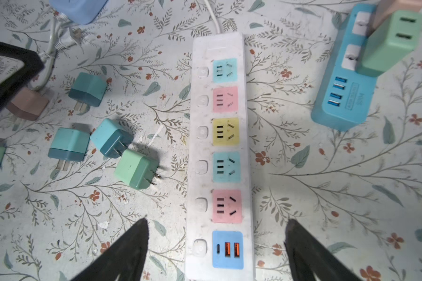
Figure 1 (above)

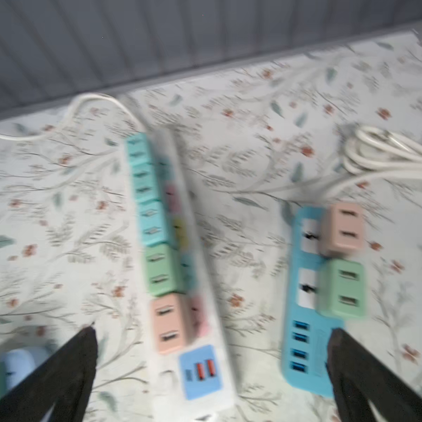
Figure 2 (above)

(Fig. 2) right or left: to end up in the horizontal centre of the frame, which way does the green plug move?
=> left
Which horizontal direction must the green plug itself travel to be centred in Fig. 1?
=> right
